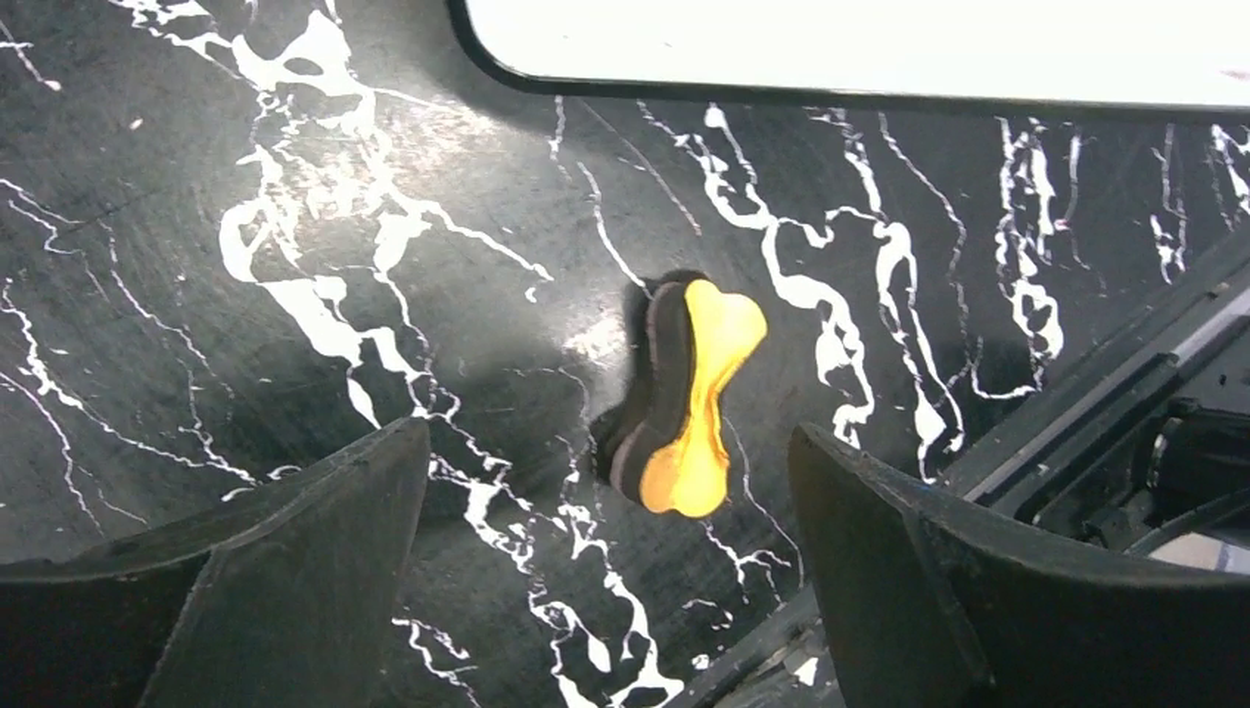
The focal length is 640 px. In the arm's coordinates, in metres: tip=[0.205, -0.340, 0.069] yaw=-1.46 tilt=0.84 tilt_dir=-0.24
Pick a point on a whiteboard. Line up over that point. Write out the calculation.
Whiteboard: at (1104, 52)
Where the gripper would land: (537, 397)
Error right in the picture ≈ 0.110 m
Error up in the picture ≈ 0.089 m
Picture right, in the arm's axes = (cos(yaw), sin(yaw)) = (cos(-1.46), sin(-1.46)) = (0.111, -0.994)
Picture up, in the arm's axes = (-sin(yaw), cos(yaw)) = (0.994, 0.111)
Move = error right × picture right + error up × picture up = 0.110 × (0.111, -0.994) + 0.089 × (0.994, 0.111) = (0.101, -0.099) m
Goal = tip + move = (0.205, -0.340) + (0.101, -0.099) = (0.306, -0.439) m
Distance to move = √(0.101² + (-0.099)²) = 0.141 m
Lined up already (within 0.02 m)? 0.141 ≥ 0.02, so no
